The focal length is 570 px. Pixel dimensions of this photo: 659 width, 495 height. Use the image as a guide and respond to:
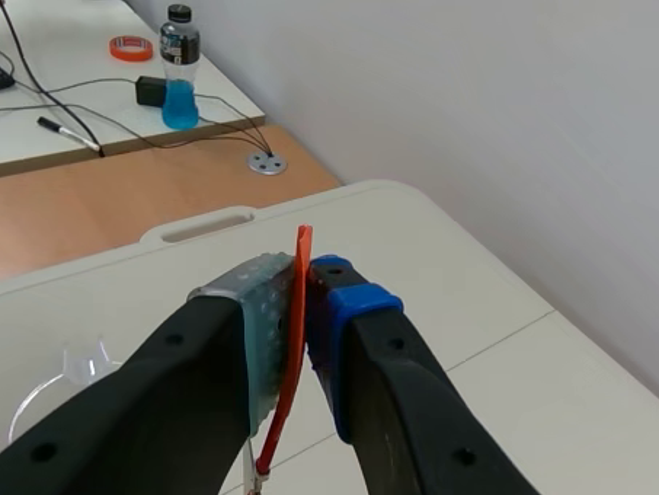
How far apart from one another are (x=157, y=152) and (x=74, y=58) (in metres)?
0.356

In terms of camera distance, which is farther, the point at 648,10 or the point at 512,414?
the point at 648,10

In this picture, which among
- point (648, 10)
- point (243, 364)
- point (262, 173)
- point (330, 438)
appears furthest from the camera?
point (262, 173)

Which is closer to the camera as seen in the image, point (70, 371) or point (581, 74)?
point (70, 371)

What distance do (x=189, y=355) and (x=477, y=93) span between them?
0.743 m

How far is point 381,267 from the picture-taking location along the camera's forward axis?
24.12 inches

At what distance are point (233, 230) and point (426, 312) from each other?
8.66 inches

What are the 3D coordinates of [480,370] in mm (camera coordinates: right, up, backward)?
(144, -117, -534)

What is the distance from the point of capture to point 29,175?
0.951 m

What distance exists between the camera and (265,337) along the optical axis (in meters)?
0.112

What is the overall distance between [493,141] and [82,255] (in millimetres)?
606

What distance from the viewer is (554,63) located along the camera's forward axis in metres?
0.657

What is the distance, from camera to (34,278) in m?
0.519

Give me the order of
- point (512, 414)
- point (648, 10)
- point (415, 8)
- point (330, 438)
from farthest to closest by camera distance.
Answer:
point (415, 8) > point (648, 10) > point (512, 414) > point (330, 438)

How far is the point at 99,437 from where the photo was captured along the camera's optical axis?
0.218 ft

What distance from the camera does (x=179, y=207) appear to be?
957mm

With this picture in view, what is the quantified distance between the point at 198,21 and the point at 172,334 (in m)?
1.373

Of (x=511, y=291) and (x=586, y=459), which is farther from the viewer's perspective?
(x=511, y=291)

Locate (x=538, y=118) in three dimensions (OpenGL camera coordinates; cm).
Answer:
(25.9, 15.9, -69.6)

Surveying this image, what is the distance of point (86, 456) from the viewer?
0.208 feet

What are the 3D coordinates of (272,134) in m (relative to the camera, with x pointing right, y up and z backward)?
(-0.113, 0.227, -1.163)

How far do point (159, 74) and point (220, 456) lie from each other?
1256 mm

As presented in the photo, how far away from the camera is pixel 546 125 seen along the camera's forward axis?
0.692m
